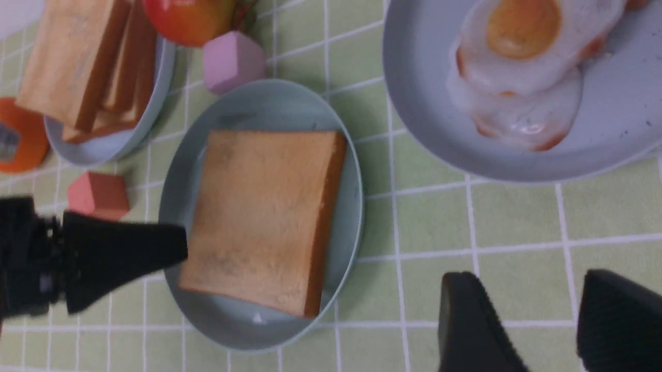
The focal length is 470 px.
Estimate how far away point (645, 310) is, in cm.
8.7
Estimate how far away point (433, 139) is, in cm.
28.4
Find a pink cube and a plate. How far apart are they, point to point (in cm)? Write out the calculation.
Pink cube: pixel (233, 56), depth ≈ 34.9 cm
Plate: pixel (614, 135), depth ≈ 24.3 cm
Gap in the image plane ≈ 23.2 cm
Depth gap = 34.9 − 24.3 = 10.6 cm
Total distance = √(gap in the image plane² + depth gap²) = √(23.2² + 10.6²) = 25.5 cm
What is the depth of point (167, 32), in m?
0.36
